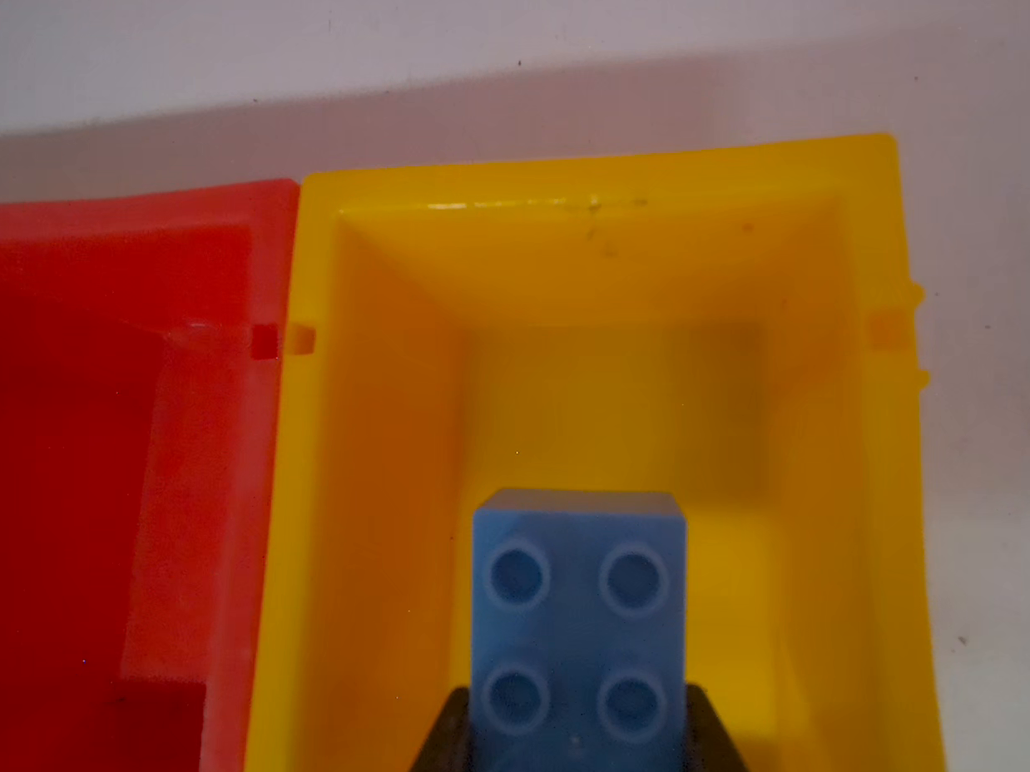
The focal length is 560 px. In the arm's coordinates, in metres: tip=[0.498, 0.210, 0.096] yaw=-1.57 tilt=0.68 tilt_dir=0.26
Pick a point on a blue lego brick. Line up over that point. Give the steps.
Blue lego brick: pixel (575, 705)
Going straight down, the gripper lands at: (559, 717)
Error right in the picture ≈ 0.006 m
Error up in the picture ≈ 0.007 m
Picture right, in the arm's axes = (cos(yaw), sin(yaw)) = (cos(-1.57), sin(-1.57)) = (0.001, -1.000)
Picture up, in the arm's axes = (-sin(yaw), cos(yaw)) = (1.000, 0.001)
Move = error right · picture right + error up · picture up = 0.006 · (0.001, -1.000) + 0.007 · (1.000, 0.001) = (0.007, -0.006) m
New position = tip + move = (0.498, 0.210) + (0.007, -0.006) = (0.505, 0.204) m
Length of the move = √(0.007² + (-0.006)²) = 0.009 m
Lined up before the move (within 0.02 m)? 0.009 < 0.02, so yes
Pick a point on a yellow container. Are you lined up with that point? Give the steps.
Yellow container: pixel (636, 321)
Going straight down, the gripper lands at: (559, 717)
Error right in the picture ≈ 0.010 m
Error up in the picture ≈ 0.086 m
Picture right, in the arm's axes = (cos(yaw), sin(yaw)) = (cos(-1.57), sin(-1.57)) = (0.001, -1.000)
Picture up, in the arm's axes = (-sin(yaw), cos(yaw)) = (1.000, 0.001)
Move = error right · picture right + error up · picture up = 0.010 · (0.001, -1.000) + 0.086 · (1.000, 0.001) = (0.086, -0.010) m
New position = tip + move = (0.498, 0.210) + (0.086, -0.010) = (0.584, 0.200) m
Length of the move = √(0.086² + (-0.010)²) = 0.087 m
Lined up (within 0.02 m)? 0.087 ≥ 0.02, so no
